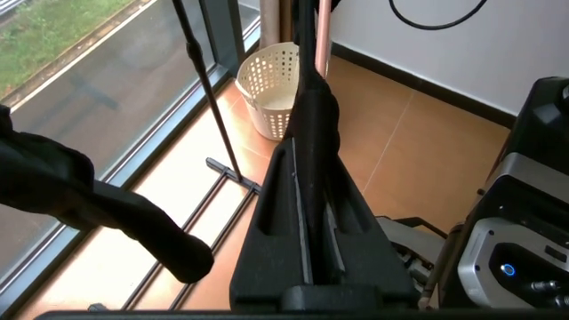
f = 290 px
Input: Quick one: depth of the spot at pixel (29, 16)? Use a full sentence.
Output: The image puts the spot at pixel (29, 16) at a depth of 0.87 m.
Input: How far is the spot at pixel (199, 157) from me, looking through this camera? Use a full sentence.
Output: The image puts the spot at pixel (199, 157) at a depth of 1.43 m.
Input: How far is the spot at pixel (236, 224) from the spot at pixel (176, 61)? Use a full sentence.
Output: In the real scene, the spot at pixel (236, 224) and the spot at pixel (176, 61) are separated by 0.84 m, point to point.
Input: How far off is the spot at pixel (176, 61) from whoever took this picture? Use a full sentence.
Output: The camera is separated from the spot at pixel (176, 61) by 1.41 m.
